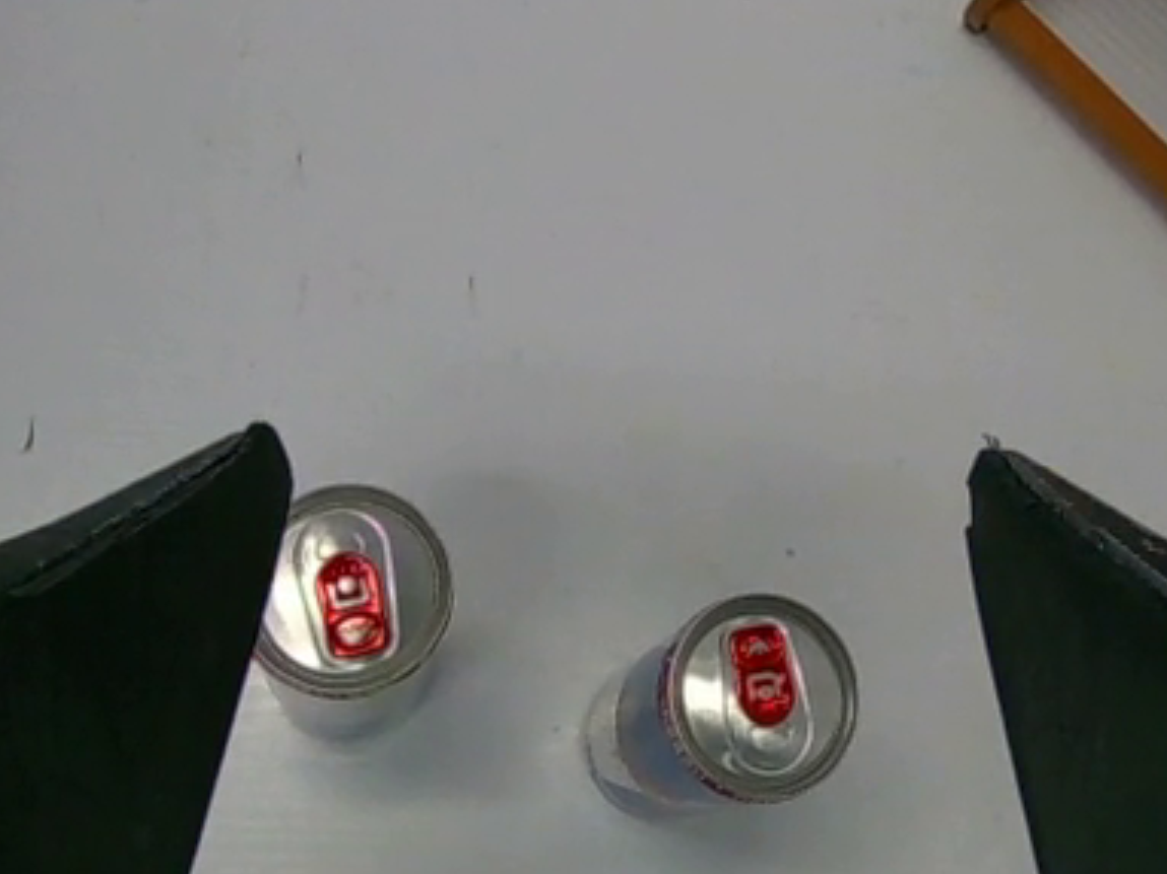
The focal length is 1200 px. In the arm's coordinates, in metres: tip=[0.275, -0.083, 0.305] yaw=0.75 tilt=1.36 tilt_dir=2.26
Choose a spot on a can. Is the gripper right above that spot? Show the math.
Can: pixel (741, 708)
Where the gripper would land: (432, 755)
Gap right in the picture ≈ 0.067 m
Gap up in the picture ≈ 0.000 m
Picture right, in the arm's axes = (cos(yaw), sin(yaw)) = (cos(0.75), sin(0.75)) = (0.732, 0.682)
Picture up, in the arm's axes = (-sin(yaw), cos(yaw)) = (-0.682, 0.732)
Move = gap right × picture right + gap up × picture up = 0.067 × (0.732, 0.682) + 0.000 × (-0.682, 0.732) = (0.049, 0.046) m
Goal = tip + move = (0.275, -0.083) + (0.049, 0.046) = (0.324, -0.037) m
Distance to move = √(0.049² + 0.046²) = 0.067 m
Lined up (within 0.02 m)? 0.067 ≥ 0.02, so no
